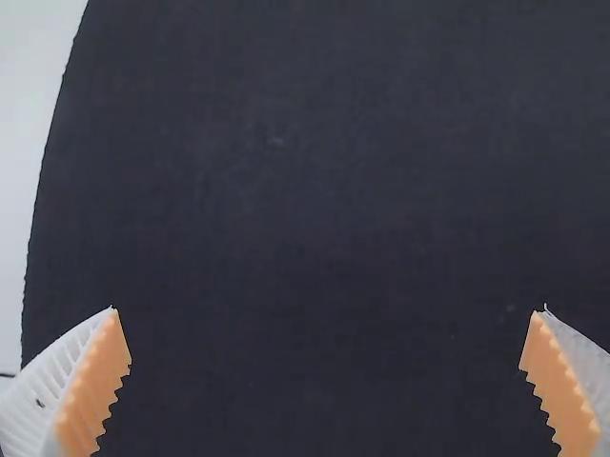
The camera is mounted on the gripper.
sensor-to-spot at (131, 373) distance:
27 cm.
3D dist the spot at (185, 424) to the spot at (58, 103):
26 cm.
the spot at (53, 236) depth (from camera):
30 cm.
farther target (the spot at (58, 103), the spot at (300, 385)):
The spot at (58, 103).
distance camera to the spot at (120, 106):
33 cm.
